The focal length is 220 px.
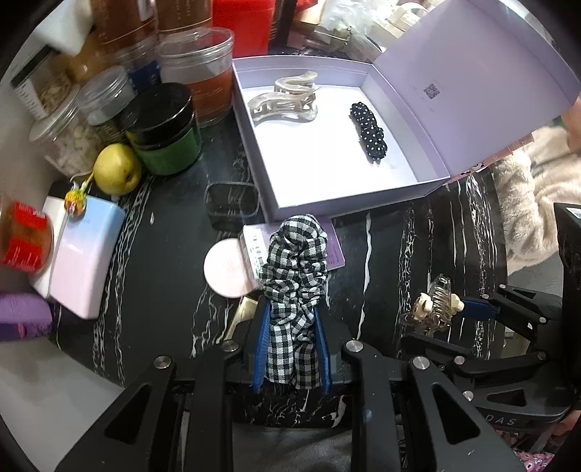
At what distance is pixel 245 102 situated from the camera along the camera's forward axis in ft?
0.60

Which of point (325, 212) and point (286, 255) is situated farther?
point (325, 212)

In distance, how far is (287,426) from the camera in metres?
0.17

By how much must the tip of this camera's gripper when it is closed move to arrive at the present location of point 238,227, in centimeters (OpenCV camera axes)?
(-4.3, -4.9, 5.2)

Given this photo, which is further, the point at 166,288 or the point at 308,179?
the point at 308,179

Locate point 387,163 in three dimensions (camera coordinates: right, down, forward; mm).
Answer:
(131, -109, 263)

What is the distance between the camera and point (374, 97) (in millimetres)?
282

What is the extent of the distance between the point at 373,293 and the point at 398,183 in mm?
147

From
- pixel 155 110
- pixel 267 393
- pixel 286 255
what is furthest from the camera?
pixel 267 393

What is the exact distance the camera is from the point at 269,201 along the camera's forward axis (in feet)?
0.60

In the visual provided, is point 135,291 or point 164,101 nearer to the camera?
point 164,101

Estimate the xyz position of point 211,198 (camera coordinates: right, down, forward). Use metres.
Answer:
(-0.066, -0.039, 0.176)

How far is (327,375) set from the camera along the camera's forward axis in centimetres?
6.7

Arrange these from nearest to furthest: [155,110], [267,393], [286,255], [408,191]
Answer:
[286,255] < [155,110] < [267,393] < [408,191]

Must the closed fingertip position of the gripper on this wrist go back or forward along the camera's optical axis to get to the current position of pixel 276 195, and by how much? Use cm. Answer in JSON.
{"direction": "forward", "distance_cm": 3.2}

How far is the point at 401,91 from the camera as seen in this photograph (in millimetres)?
231

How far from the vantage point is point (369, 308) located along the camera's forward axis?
8.50 inches

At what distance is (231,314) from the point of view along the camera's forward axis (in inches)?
7.54

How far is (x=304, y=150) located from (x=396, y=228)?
14.2 centimetres

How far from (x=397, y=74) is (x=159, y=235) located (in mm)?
372

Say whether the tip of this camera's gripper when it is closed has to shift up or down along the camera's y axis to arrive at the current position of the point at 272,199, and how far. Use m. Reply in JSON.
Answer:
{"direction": "up", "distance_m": 0.070}

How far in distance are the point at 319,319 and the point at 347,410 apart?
6.88 inches

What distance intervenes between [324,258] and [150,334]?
0.18 m

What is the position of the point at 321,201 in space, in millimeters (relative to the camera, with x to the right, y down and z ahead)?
(24, -34, 172)

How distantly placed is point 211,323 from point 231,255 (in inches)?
2.65

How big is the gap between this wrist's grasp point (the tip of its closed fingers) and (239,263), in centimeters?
6.9

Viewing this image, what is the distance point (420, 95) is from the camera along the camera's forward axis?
20.8cm
